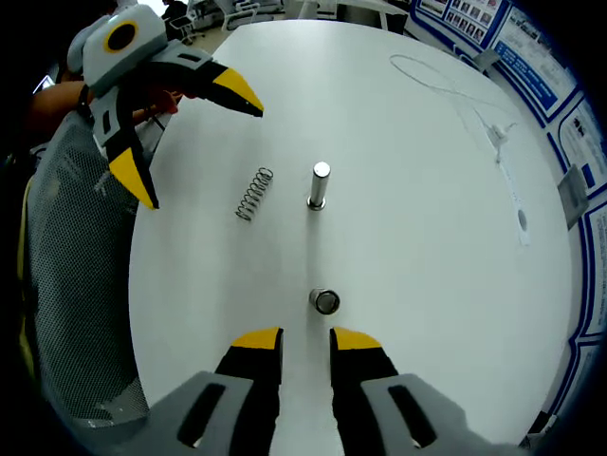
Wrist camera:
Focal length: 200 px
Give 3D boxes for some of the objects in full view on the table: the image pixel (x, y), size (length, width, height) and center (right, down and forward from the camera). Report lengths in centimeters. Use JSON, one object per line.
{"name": "metal cylinder", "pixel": [316, 201], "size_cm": [1.4, 1.2, 5.9], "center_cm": [1.2, -2.9, 16.0]}

